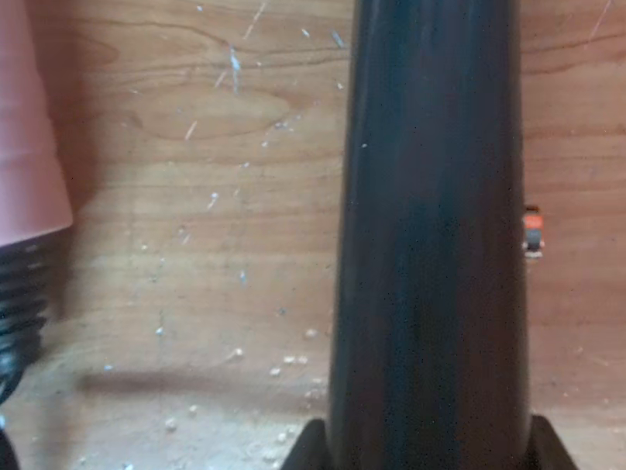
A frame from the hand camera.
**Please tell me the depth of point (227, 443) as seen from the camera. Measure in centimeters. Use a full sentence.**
Point (227, 443) is at a depth of 16.3 cm.

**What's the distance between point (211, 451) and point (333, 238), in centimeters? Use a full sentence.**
As the crow flies, point (211, 451) to point (333, 238) is 6.3 cm.

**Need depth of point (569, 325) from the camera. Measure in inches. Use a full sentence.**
Point (569, 325) appears at a camera distance of 5.7 in.

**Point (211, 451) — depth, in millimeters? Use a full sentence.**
Looking through the camera, point (211, 451) is about 163 mm away.

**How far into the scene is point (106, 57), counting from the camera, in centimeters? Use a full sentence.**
Relative to the camera, point (106, 57) sits at a depth of 16.2 cm.

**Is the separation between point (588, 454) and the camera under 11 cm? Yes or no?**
No

